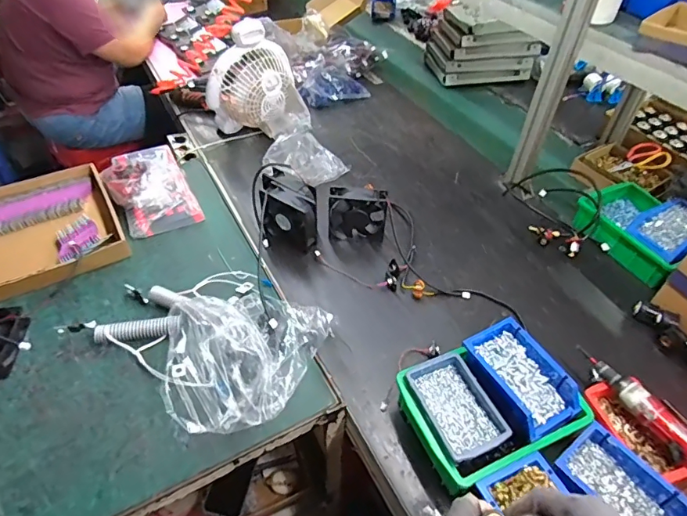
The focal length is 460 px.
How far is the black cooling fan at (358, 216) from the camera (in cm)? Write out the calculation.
Edges: (328, 213), (387, 213)
True size ≈ 12.3 cm
Apparent size = 387 - 328 = 59 px
Distance from the camera = focal length × true size / apparent size = 460 × 12.3 / 59 = 95.9 cm
